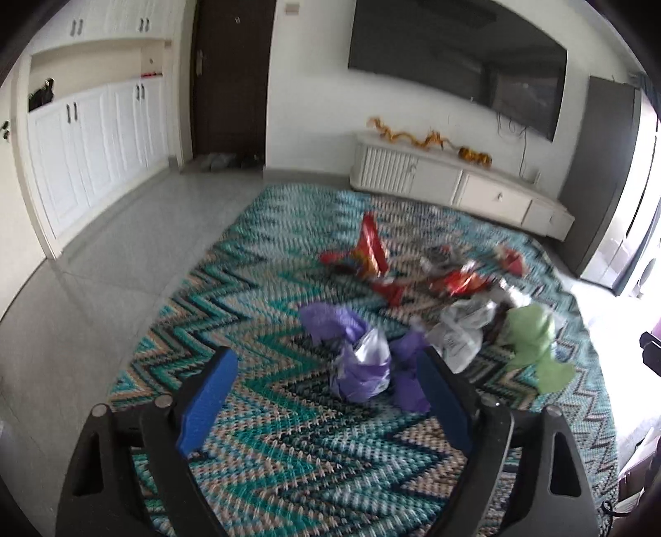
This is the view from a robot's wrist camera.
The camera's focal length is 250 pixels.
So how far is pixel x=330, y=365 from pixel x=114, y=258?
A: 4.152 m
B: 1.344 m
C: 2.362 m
B
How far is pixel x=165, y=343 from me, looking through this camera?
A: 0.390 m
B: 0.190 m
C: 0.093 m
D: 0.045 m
B
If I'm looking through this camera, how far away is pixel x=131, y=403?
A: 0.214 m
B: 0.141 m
B
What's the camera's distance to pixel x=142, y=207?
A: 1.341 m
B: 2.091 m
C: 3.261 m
A
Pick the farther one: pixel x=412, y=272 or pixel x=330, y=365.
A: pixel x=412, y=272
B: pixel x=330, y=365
A
